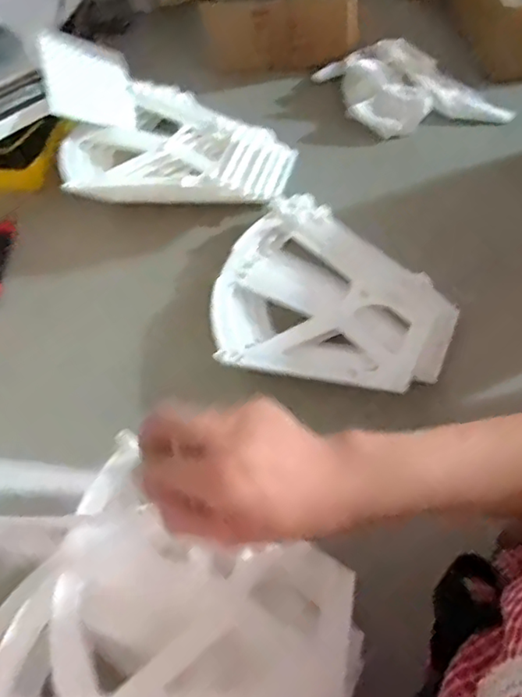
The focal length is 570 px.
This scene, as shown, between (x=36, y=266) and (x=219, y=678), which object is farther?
(x=36, y=266)

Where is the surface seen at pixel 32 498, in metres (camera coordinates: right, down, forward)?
(-0.133, 0.086, 0.352)

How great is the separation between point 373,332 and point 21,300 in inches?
19.26

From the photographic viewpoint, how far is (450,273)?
736 mm

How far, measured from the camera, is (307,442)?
37.1 cm

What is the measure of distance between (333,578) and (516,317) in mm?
413

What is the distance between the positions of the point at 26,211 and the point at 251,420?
59.0cm

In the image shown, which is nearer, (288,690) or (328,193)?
(288,690)

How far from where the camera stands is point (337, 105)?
0.825m

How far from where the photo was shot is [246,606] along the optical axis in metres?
0.484

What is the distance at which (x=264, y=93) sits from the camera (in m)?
0.922

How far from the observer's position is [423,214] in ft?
2.377

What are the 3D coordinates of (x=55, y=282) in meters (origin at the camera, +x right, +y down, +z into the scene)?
(-0.288, -0.095, 0.816)

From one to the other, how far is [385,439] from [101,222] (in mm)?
587

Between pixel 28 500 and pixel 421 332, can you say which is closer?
pixel 28 500

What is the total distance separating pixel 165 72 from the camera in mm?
1075

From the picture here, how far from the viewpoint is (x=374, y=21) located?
112.8cm

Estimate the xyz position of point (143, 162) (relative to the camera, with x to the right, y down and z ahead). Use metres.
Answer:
(-0.150, -0.239, 0.721)

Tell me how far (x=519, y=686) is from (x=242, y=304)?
45.4 cm

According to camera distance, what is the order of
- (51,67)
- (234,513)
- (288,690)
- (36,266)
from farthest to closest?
(36,266) → (51,67) → (288,690) → (234,513)

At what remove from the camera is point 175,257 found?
2.758ft

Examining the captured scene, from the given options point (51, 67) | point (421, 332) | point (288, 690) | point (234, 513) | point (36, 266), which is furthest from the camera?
point (36, 266)

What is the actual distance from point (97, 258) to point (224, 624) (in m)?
0.533
